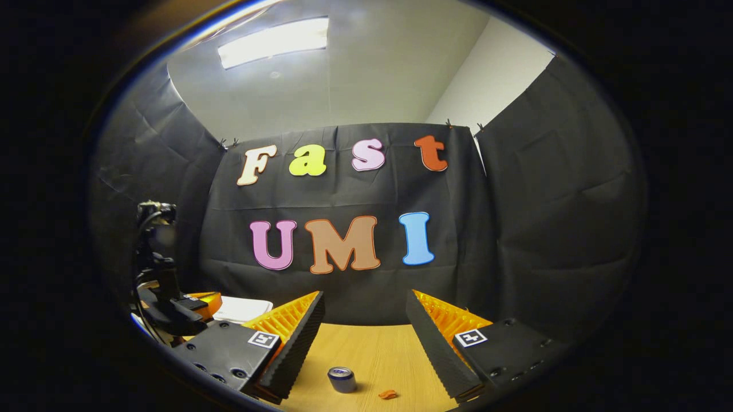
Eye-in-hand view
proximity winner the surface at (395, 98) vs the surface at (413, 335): surface at (413, 335)
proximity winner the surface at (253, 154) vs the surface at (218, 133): surface at (253, 154)
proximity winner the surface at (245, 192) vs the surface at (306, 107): surface at (245, 192)
